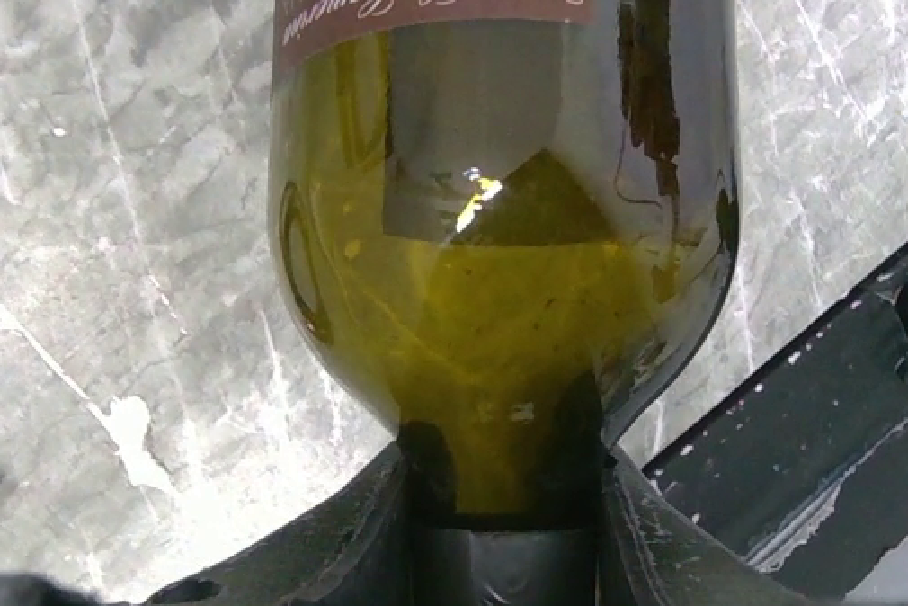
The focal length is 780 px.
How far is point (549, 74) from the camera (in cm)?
9.4
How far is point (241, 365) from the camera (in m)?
0.244
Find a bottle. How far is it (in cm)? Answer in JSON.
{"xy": [504, 213], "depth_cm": 9.6}
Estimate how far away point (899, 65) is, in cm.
32.4
